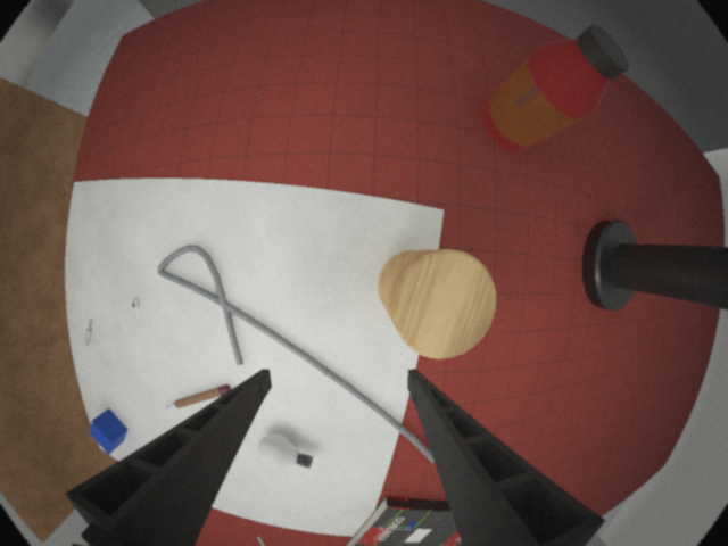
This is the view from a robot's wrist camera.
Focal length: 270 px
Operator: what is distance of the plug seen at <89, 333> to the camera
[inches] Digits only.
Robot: 6.8
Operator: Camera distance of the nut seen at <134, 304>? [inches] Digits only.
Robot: 7.0
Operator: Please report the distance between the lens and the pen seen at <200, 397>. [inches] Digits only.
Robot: 7.0
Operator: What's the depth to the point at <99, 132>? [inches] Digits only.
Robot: 6.3
